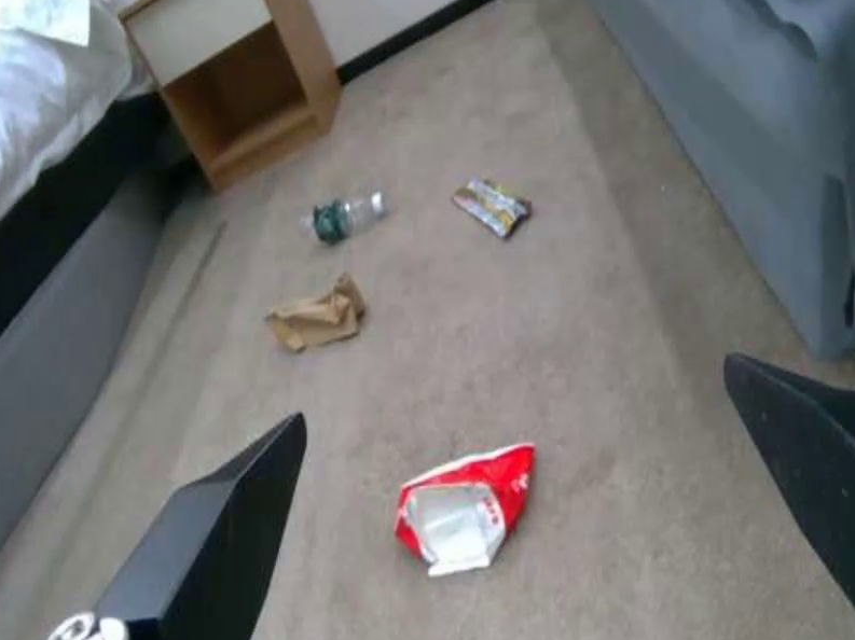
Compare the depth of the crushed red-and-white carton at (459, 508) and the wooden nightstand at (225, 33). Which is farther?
The wooden nightstand
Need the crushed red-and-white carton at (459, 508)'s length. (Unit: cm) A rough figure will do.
14 centimeters
